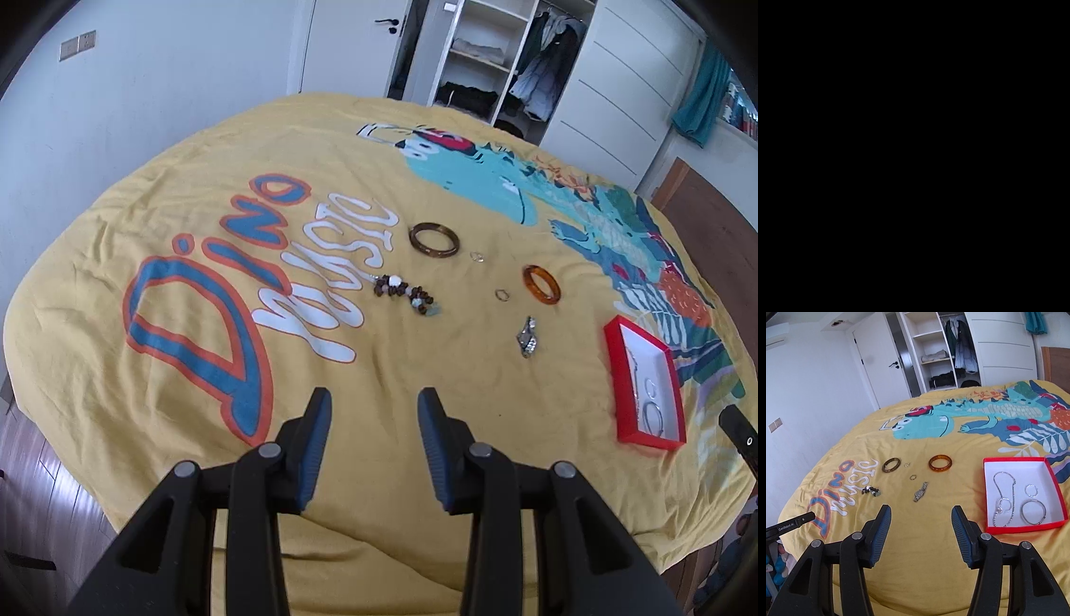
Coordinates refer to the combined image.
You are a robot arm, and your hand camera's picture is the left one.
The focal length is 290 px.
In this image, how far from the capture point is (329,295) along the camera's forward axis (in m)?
0.300

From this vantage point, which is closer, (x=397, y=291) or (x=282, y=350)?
(x=282, y=350)

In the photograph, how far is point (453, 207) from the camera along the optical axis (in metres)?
0.480

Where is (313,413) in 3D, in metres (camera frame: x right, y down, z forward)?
(-0.022, 0.034, 0.100)

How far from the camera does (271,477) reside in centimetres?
6.8

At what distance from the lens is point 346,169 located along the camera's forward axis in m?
0.475

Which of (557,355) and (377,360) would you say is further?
(557,355)

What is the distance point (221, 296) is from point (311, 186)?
0.830 feet

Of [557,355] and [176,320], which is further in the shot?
[557,355]

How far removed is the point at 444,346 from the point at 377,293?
0.307 feet

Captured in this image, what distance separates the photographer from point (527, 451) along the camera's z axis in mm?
243

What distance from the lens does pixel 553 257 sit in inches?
18.14

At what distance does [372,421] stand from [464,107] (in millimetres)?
1768

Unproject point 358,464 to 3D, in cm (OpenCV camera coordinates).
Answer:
(-1.4, 11.4, 21.1)

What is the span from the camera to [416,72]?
53.57 inches

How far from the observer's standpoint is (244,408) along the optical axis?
213 mm

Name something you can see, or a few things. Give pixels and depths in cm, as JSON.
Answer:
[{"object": "watch", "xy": [527, 337], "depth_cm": 33.8}]

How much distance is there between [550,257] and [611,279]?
0.193 m
